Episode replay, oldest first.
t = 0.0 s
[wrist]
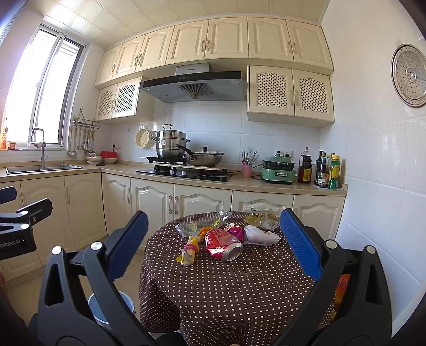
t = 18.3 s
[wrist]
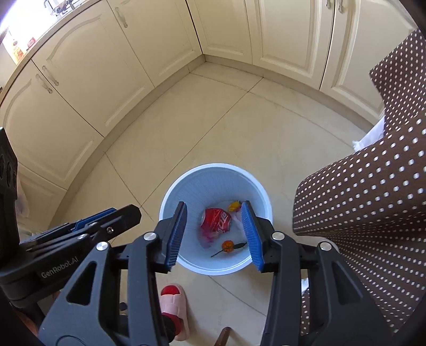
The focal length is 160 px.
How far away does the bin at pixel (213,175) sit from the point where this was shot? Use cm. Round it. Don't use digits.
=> thirty-nine centimetres
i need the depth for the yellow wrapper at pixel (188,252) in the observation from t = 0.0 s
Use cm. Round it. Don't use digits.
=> thirty-six centimetres
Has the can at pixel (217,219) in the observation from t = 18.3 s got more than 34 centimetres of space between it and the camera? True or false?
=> true
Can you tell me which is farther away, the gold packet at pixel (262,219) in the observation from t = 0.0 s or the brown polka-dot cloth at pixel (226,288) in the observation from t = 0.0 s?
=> the gold packet
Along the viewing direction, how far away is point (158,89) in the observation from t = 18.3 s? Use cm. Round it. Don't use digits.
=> ninety centimetres
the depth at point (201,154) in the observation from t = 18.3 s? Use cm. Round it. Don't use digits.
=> sixty-nine centimetres
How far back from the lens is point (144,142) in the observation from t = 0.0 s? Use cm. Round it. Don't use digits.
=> one hundred seventy-nine centimetres
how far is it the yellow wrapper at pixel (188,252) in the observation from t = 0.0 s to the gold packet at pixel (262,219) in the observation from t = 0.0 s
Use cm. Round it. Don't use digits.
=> twenty-eight centimetres
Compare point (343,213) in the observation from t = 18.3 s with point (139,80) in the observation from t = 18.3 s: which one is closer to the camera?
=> point (343,213) in the observation from t = 18.3 s
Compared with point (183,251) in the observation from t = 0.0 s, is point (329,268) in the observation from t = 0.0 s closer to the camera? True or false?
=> true
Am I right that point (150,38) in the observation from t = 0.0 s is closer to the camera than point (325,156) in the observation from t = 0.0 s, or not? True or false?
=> false
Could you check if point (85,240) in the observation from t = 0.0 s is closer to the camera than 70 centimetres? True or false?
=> false
